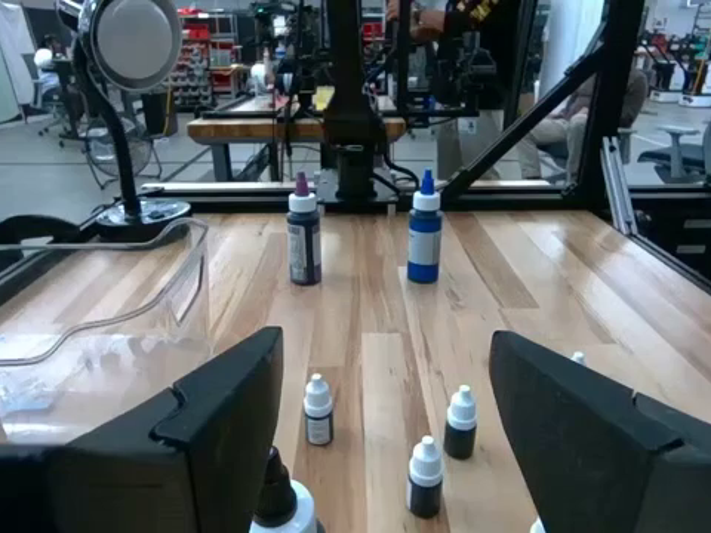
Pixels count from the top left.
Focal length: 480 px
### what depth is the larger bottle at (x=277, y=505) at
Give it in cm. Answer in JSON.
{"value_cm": 17.4}

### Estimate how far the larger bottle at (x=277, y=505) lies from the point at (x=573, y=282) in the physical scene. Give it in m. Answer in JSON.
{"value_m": 0.439}

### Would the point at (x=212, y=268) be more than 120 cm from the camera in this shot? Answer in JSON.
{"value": false}

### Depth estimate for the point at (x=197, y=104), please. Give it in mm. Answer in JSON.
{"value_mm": 3348}

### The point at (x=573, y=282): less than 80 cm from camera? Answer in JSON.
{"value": true}

